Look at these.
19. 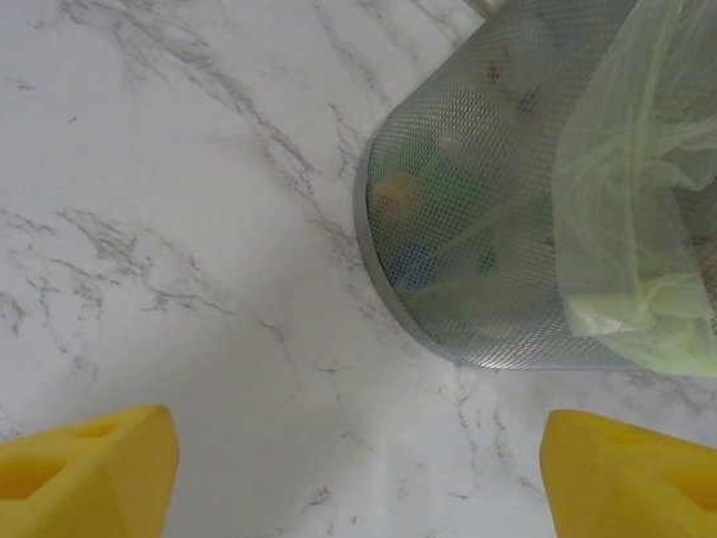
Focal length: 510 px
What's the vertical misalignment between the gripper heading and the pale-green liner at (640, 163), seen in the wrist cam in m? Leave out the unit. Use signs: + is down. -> -0.023
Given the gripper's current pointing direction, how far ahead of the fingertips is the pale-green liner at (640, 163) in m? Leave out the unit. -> 0.098
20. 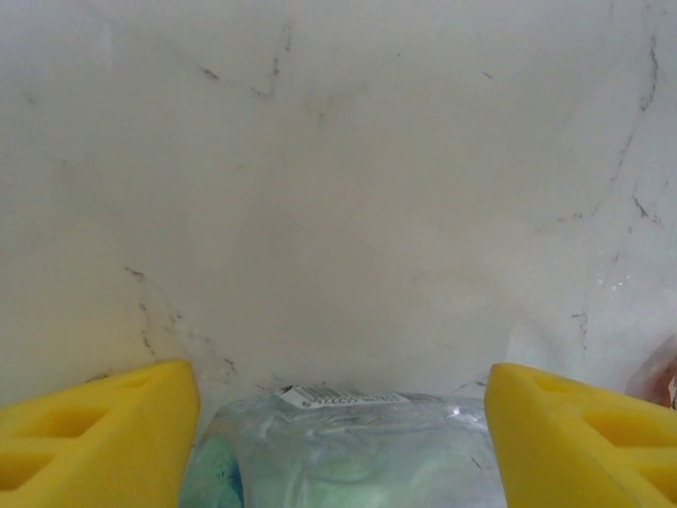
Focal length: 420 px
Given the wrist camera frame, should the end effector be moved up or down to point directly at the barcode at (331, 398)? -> down
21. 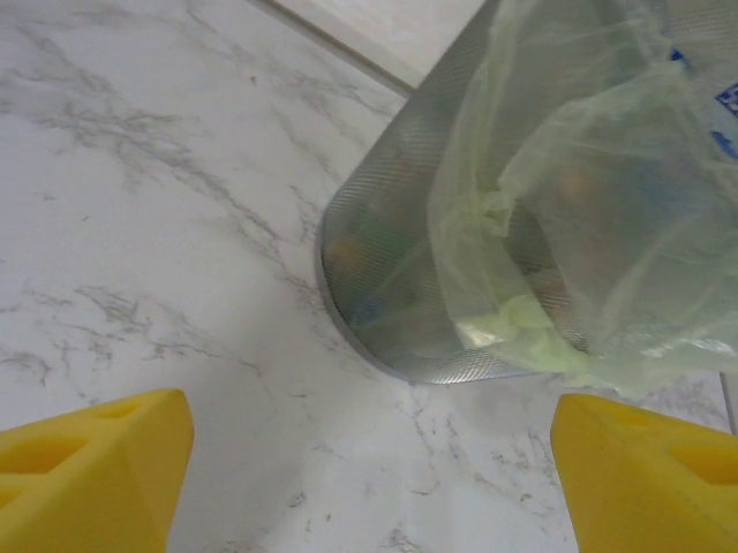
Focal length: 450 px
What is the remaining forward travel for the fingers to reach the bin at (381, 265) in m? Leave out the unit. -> 0.196
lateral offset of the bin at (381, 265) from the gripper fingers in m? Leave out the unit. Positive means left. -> -0.004
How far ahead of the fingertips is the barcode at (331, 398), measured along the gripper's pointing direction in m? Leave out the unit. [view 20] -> 0.008
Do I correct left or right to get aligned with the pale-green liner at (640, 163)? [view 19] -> right
